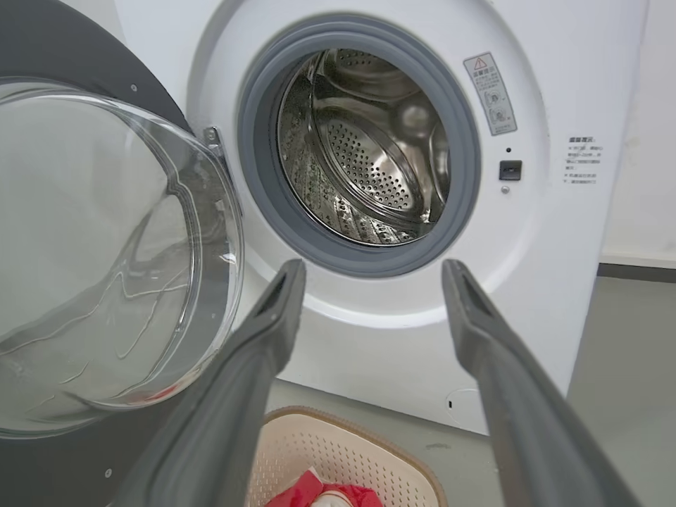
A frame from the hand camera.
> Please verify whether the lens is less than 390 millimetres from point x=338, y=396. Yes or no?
No
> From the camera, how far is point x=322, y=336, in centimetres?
I'd say 61.5 centimetres.
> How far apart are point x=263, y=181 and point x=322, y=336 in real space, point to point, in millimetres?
Best guess: 280 millimetres.
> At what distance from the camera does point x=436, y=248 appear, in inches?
Its depth is about 17.8 inches.
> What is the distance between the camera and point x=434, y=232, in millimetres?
The camera is 442 millimetres from point x=434, y=232.
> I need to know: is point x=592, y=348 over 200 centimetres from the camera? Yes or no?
No
